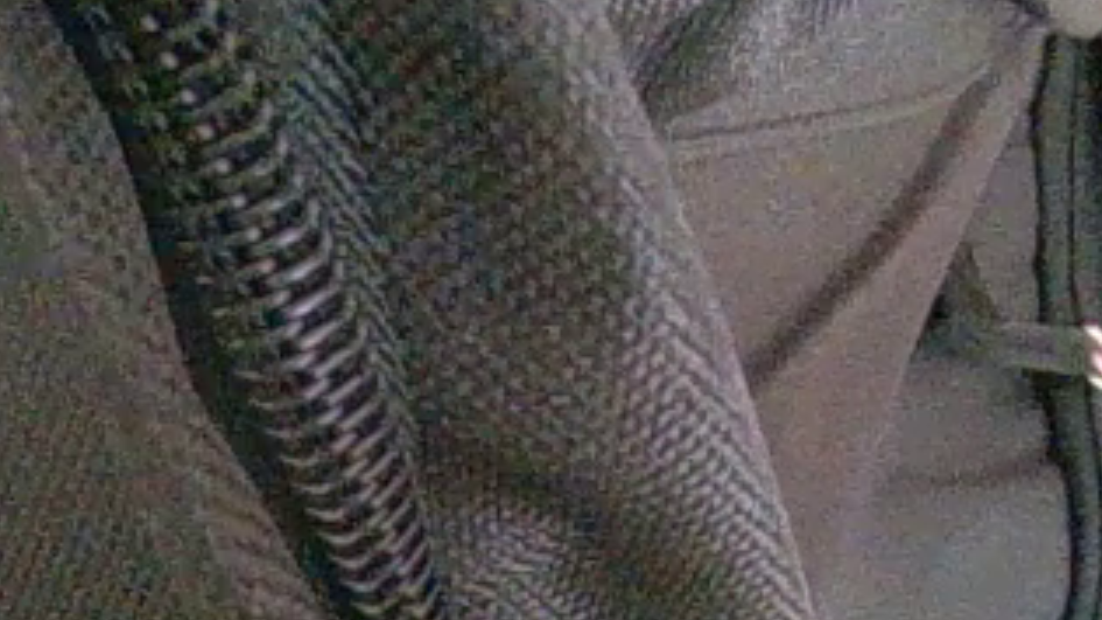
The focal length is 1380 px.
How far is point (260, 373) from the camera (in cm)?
9.1
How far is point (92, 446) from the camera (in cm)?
10.5
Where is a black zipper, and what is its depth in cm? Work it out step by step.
Position in the image: (274, 317)
Endpoints: (192, 365), (355, 301)
Size in pixels = √((355 - 192)² + (365 - 301)²) = 175 px
Real size ≈ 1.2 cm
Distance from the camera = focal length × real size / size in pixels = 1380 × 1.2 / 175 = 9.5 cm
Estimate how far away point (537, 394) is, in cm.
10.0
